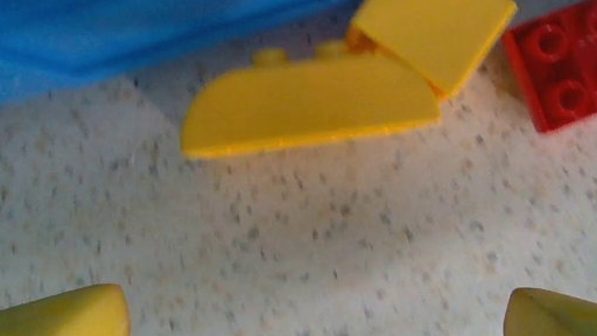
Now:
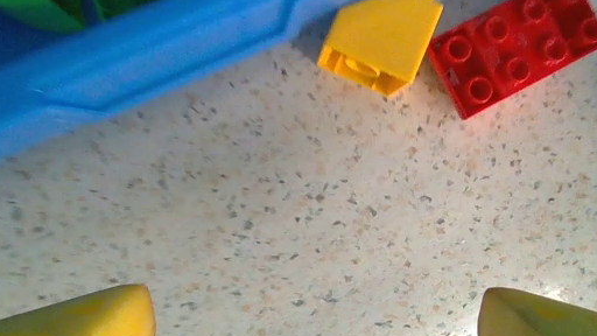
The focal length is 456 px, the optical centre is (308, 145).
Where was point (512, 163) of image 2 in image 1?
[590, 195]
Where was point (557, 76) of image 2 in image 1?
out of view
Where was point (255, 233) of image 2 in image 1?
[261, 245]
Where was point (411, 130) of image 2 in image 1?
[468, 139]
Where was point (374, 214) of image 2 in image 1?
[411, 237]
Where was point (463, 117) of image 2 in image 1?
[541, 129]
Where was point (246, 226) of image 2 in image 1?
[250, 235]
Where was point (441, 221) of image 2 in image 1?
[492, 256]
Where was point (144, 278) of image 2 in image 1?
[118, 283]
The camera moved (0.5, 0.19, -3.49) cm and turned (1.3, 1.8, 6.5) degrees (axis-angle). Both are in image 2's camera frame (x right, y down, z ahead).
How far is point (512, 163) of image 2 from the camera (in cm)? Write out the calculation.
Same point in image 1: (590, 195)
Lens distortion: small
Corrected for the turn = (590, 195) rotated by (-1.3, -1.8, -6.5) degrees = (575, 173)
Disparity in x = 575 − 512 = 63 px
Pixels from centre = 575 − 308 = 267 px
Depth = (focal length × move right − pixels from centre × move ahead) ÷ disparity = (456 × 0.5 − 267 × (-3.49)) ÷ 63 = (228 − (-931.83)) ÷ 63 = 1159.83 ÷ 63 = 18.4 cm
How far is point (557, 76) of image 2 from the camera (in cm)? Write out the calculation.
Same point in image 1: out of view, so can't triangulate
Estimated depth ≈ 18.4 cm
